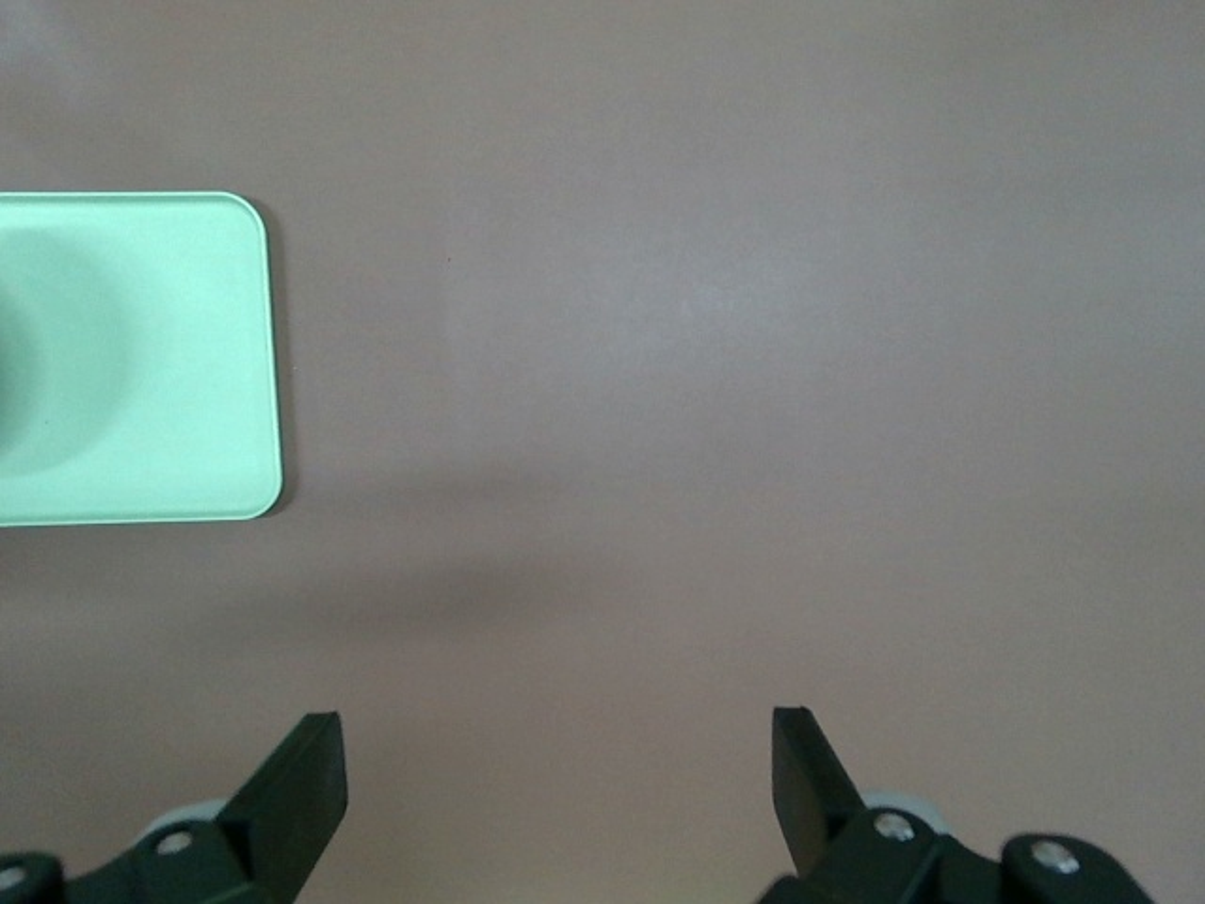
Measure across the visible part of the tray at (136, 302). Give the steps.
Actual size: about 26.6 cm
Opposite edges: (137, 195), (141, 521)
Size in the image = sqrt((141 - 137)^2 + (521 - 195)^2) = 326 px
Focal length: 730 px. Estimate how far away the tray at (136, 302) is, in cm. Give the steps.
Depth = focal length * actual size / size in the image = 730 * 26.6 / 326 = 59.6 cm
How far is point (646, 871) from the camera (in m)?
0.666
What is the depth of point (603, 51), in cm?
58.5
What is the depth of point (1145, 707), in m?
0.670
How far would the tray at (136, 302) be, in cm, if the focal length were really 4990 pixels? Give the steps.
Depth = focal length * actual size / size in the image = 4990 * 26.6 / 326 = 407.2 cm
